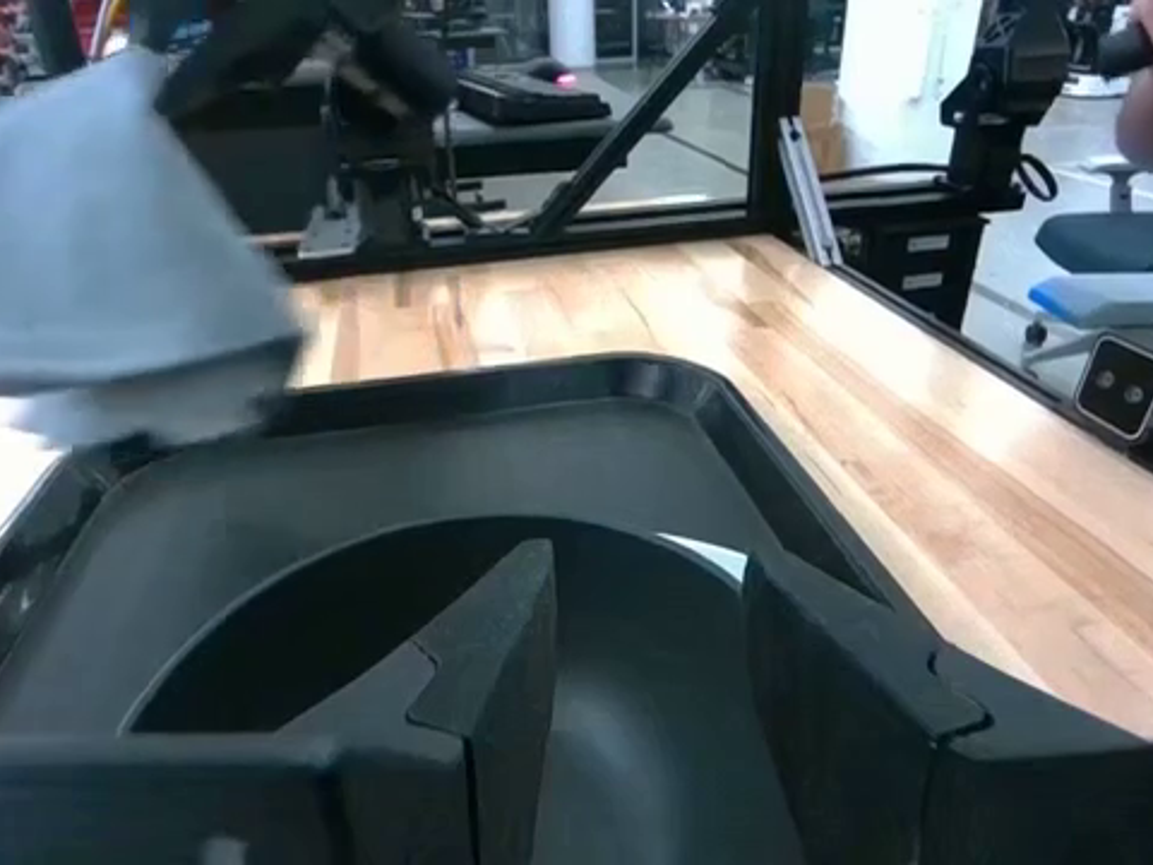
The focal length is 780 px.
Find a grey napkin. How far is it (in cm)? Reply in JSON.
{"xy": [126, 313], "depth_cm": 26.9}
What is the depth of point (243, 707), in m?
0.193
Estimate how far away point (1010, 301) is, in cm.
290.0
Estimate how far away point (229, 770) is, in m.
0.035
